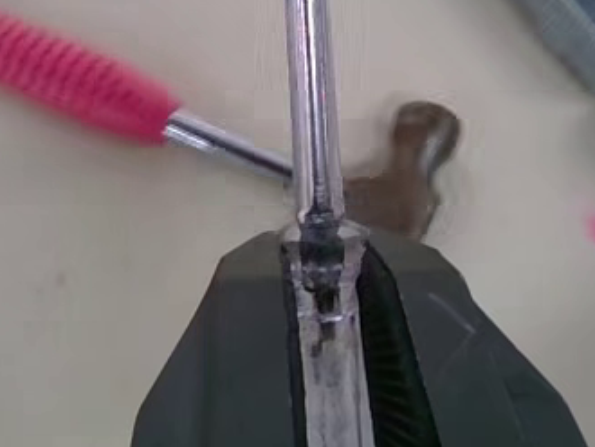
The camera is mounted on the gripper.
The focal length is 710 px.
Question: please estimate depth for point [229, 294]
(in centimetres) Number only.
Answer: 8.0

Question: Is point [226, 150] more distant from the camera than 10 centimeters? Yes or no?
Answer: Yes.

Question: Given point [175, 107] and point [291, 228], return the one closer to the camera.
Answer: point [291, 228]

Question: Work out how far point [585, 237] is from the camera's viewpoint. (in centimetres) Number only.
Answer: 20.3

Question: what is distance between point [336, 375] and point [307, 218]
(in centimetres) Number only.
Answer: 2.2

Question: In this picture, how far from the camera is point [336, 375] (centimetres)? Number only.
Answer: 9.4

